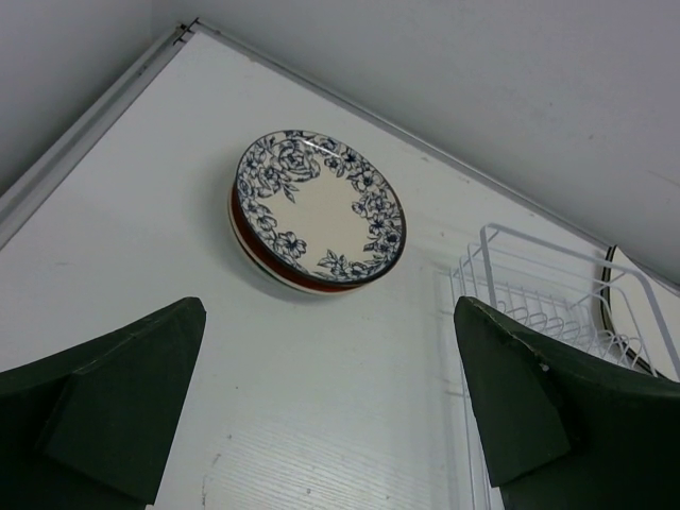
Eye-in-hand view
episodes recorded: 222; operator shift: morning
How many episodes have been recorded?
222 episodes
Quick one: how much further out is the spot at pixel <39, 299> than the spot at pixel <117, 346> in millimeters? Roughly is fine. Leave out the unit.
279
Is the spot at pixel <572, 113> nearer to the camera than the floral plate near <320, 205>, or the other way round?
floral plate near <320, 205>
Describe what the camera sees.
A small stack of plates sits on a white surface, and the top one is cream with a dark blue floral pattern. A white wire rack stands on the right, and two dark gripper fingers reach in from the lower corners. Plain pale walls rise behind the surface.
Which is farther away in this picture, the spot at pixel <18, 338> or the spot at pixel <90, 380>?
spot at pixel <18, 338>
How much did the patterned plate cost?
The photo can't tell me that.
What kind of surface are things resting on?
They are resting on a flat white surface next to pale walls.
